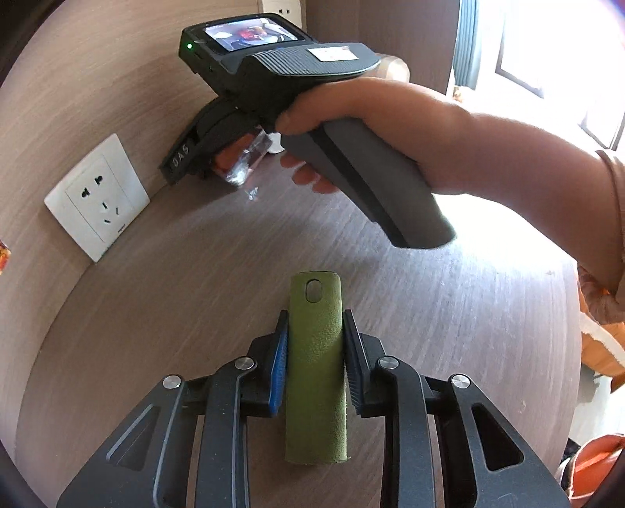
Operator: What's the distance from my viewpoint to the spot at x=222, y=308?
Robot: 139 mm or so.
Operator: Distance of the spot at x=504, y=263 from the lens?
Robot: The camera is 152 mm from the spot at x=504, y=263.
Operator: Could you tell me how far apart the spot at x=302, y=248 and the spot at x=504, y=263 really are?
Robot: Looks like 165 mm.
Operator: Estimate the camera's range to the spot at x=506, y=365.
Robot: Close to 108 mm.
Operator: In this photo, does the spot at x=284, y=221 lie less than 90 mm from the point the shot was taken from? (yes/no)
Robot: no
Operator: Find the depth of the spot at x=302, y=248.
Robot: The spot at x=302, y=248 sits about 164 mm away.
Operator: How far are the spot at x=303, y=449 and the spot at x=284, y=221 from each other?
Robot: They're about 148 mm apart.
